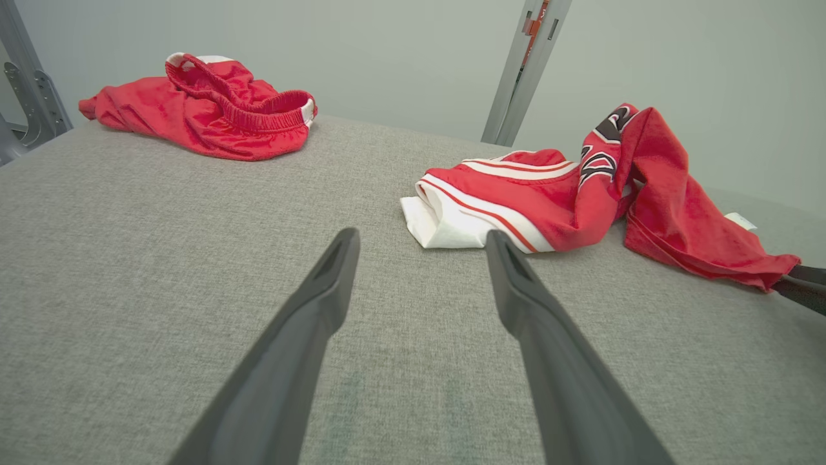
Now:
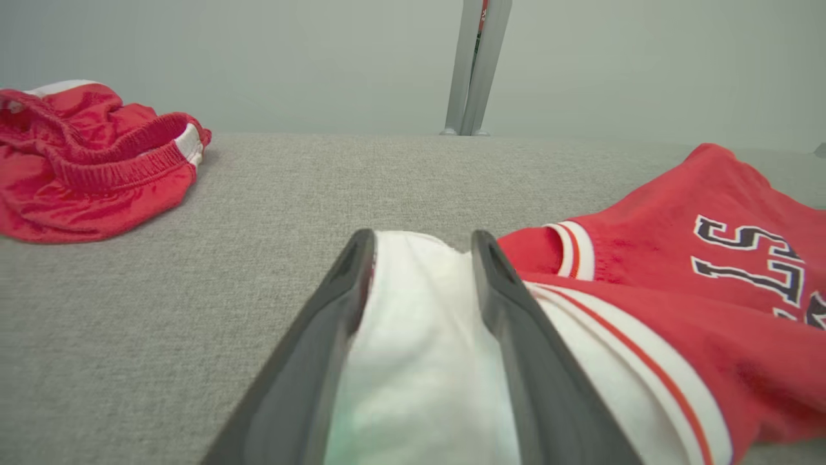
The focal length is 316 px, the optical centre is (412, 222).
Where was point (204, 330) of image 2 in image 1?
[323, 217]
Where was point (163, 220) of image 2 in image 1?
[289, 157]
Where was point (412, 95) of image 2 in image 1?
[457, 110]
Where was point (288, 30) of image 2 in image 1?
[366, 43]
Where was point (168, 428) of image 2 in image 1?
[306, 256]
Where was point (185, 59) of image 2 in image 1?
[279, 54]
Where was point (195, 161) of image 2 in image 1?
[308, 125]
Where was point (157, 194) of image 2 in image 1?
[286, 140]
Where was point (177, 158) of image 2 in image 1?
[299, 120]
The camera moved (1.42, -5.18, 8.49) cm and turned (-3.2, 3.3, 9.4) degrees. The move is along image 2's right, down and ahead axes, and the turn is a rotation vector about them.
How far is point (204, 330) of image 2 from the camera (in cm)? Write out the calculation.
In image 1: (323, 217)
Lens distortion: small
Corrected for the turn = (323, 217) rotated by (3.2, -3.3, -9.4) degrees = (302, 216)
Disparity in y = 216 - 330 = -114 px
Pixels from centre = 216 - 222 = -6 px
Depth = (focal length * move down - pixels from centre * move ahead) / disparity = (316 * (-5.18) - (-6) * 8.49) / (-114) = (-1636.88 - (-50.94)) / (-114) = -1585.94 / (-114) = 13.9 cm
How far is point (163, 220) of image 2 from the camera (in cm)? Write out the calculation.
In image 1: (289, 157)
Lens distortion: small
Corrected for the turn = (289, 157) rotated by (3.2, -3.3, -9.4) degrees = (255, 160)
Disparity in x = 255 - 163 = 92 px
Pixels from centre = 255 - 412 = -157 px
Depth = (focal length * move right - pixels from centre * move ahead) / disparity = (316 * 1.42 - (-157) * 8.49) / 92 = (448.72 - (-1332.93)) / 92 = 1781.65 / 92 = 19.4 cm
